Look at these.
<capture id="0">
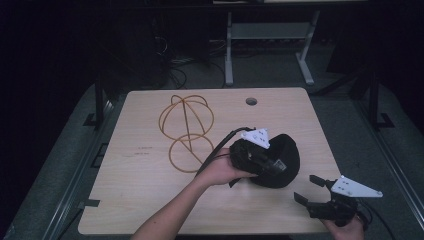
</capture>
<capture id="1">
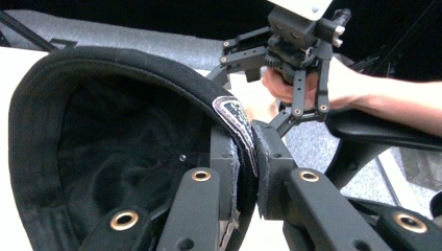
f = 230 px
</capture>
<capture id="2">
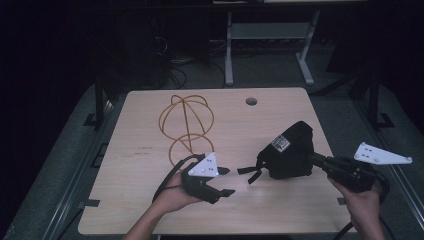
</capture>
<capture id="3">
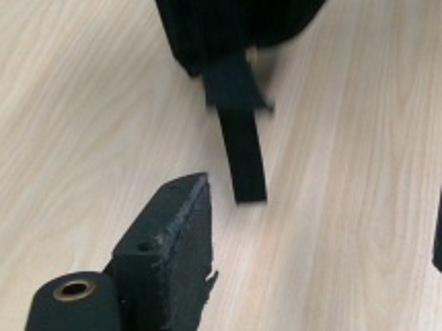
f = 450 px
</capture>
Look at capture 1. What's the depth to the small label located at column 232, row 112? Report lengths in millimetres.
~93 millimetres
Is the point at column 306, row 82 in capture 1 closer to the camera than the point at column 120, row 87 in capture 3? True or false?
true
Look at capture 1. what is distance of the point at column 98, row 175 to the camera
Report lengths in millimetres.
~183 millimetres
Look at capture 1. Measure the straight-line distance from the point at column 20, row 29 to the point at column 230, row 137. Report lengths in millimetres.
~1513 millimetres
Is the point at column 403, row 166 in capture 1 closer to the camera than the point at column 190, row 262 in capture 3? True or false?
false
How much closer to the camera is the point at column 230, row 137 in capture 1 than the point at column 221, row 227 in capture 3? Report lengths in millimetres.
151 millimetres
